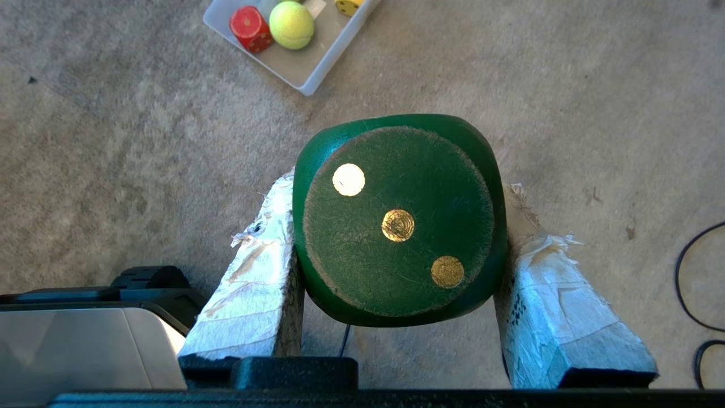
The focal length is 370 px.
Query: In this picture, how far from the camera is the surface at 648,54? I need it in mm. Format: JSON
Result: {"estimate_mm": 562}
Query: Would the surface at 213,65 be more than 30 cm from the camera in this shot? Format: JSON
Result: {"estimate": true}
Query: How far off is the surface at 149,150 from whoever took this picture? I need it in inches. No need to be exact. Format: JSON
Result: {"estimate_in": 23}
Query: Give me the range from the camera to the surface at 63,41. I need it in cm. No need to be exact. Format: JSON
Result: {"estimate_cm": 59}
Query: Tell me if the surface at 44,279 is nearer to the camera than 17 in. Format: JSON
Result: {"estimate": false}
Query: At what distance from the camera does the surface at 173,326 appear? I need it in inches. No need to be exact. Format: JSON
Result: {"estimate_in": 13}
